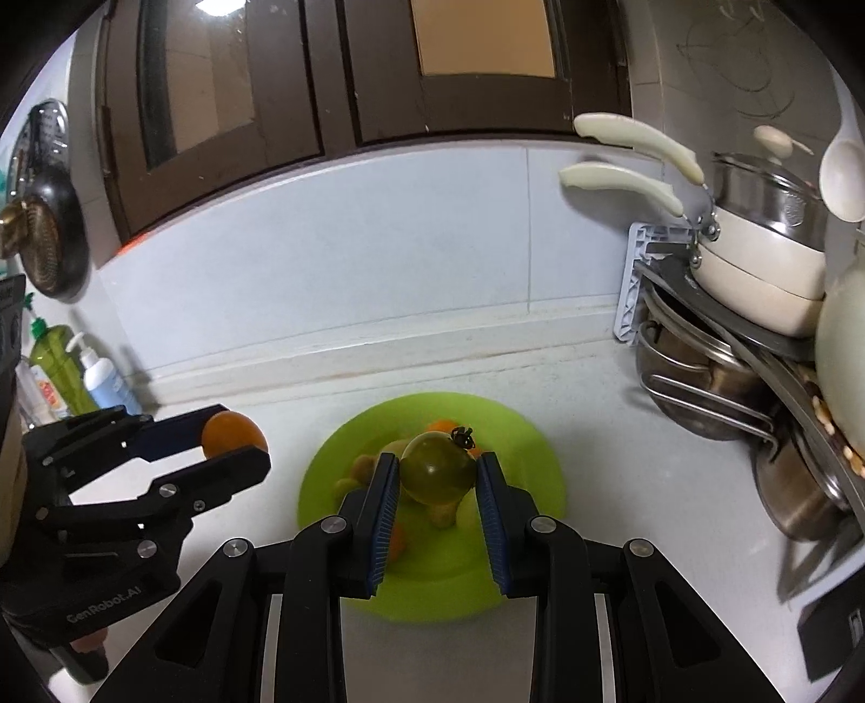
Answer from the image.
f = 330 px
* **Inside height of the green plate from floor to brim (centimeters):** 1.5
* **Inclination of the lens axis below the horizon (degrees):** 35
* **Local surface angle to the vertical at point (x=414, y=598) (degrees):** 75
